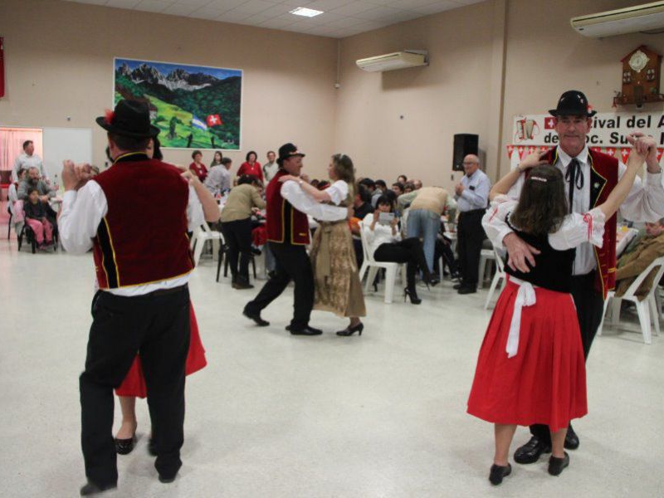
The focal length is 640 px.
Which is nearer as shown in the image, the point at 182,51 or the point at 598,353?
the point at 598,353

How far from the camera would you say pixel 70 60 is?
1164 centimetres

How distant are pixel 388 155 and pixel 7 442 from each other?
10.3 metres

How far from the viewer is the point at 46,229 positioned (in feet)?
28.8

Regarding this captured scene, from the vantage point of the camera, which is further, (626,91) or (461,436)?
(626,91)

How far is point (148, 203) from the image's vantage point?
2.26 m

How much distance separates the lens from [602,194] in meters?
2.69

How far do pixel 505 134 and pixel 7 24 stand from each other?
8.61m

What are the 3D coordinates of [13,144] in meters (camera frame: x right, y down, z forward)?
(-6.83, -2.23, 13.84)

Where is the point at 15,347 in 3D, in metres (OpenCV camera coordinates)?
(-2.17, 0.67, 4.42)

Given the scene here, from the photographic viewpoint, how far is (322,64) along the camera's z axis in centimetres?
1392

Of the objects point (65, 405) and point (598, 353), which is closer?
point (65, 405)

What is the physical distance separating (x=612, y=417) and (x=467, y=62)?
8113 millimetres

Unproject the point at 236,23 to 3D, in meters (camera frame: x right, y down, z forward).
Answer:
(-1.92, -4.52, 12.90)

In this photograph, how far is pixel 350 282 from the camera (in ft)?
15.8

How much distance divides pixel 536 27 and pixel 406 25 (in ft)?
10.1

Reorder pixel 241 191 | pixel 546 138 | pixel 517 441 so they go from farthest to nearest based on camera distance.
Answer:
1. pixel 546 138
2. pixel 241 191
3. pixel 517 441

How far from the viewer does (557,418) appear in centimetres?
257

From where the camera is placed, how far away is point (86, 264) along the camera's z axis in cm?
791

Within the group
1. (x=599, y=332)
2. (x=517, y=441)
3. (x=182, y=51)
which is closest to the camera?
(x=517, y=441)

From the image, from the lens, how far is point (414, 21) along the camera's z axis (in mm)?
11555

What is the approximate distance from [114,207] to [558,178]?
64.4 inches

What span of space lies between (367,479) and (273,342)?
6.98 ft
